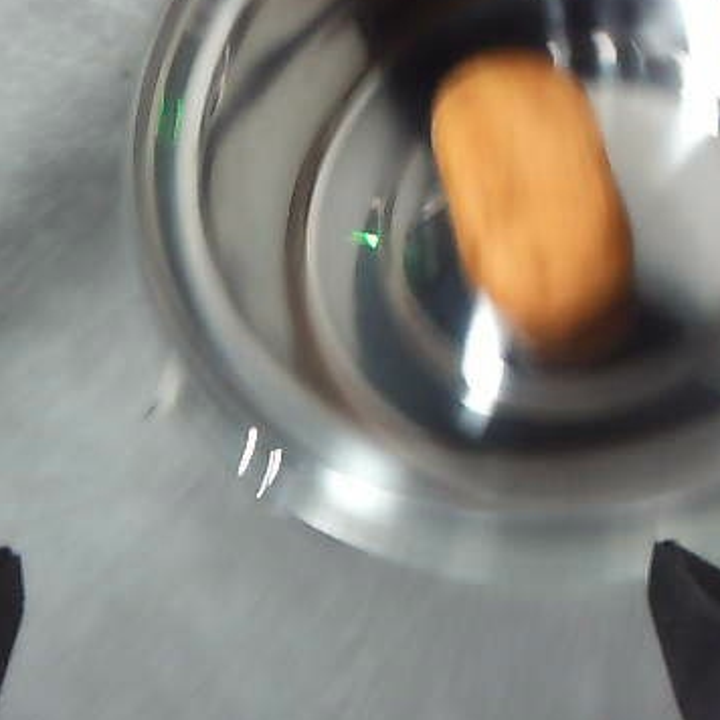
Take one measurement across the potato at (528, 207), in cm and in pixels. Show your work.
Real size ≈ 4.9 cm
Endpoints: (453, 229), (616, 182)
Size in pixels = sqrt((616 - 453)^2 + (229 - 182)^2) = 170 px
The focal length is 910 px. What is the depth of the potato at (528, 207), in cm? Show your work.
Depth = focal length * real size / size in pixels = 910 * 4.9 / 170 = 26.2 cm
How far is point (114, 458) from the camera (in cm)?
40.7
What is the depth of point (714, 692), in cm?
10.6
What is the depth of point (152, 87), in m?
0.28
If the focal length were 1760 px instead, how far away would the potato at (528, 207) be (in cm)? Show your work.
Depth = focal length * real size / size in pixels = 1760 * 4.9 / 170 = 50.7 cm
